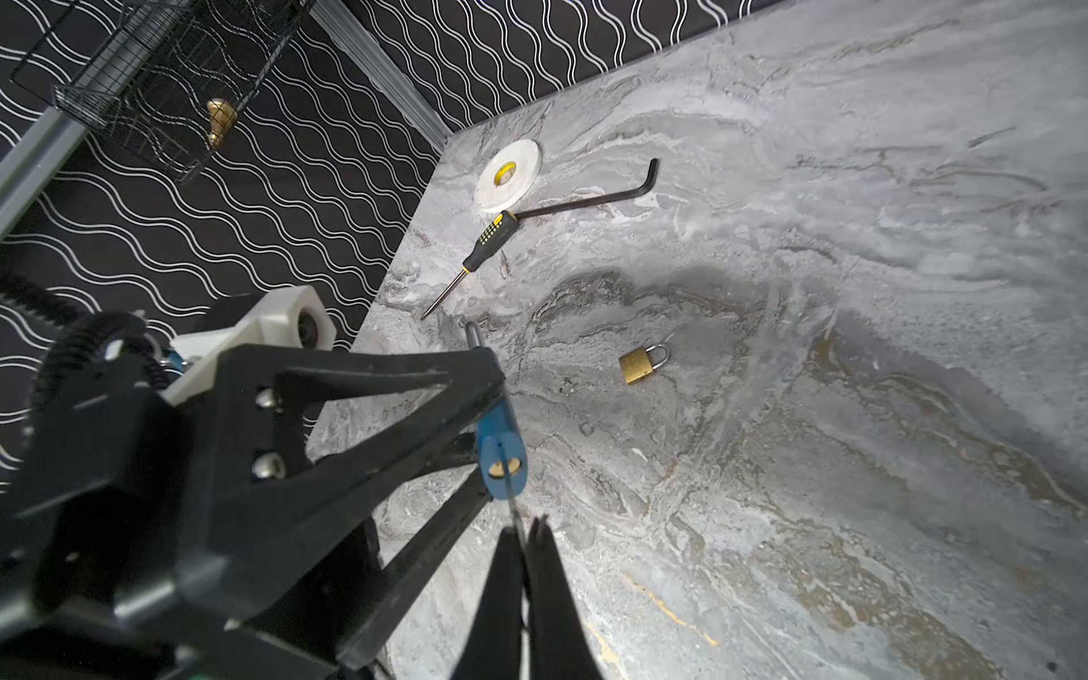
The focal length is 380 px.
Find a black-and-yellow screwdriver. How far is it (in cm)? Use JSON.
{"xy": [504, 225], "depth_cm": 49.1}
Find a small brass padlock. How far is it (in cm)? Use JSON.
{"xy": [636, 364], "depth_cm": 32.0}
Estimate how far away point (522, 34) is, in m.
0.580
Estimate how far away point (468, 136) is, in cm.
71.6
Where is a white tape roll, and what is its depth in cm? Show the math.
Location: (511, 171)
Edges: (478, 206), (538, 147)
Span in pixels = √((538 - 478)² + (206 - 147)²) = 84 px
Real span ≈ 11.8 cm
Distance from the camera = focal length × real span / span in pixels = 380 × 11.8 / 84 = 53.4 cm
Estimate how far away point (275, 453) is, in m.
0.092
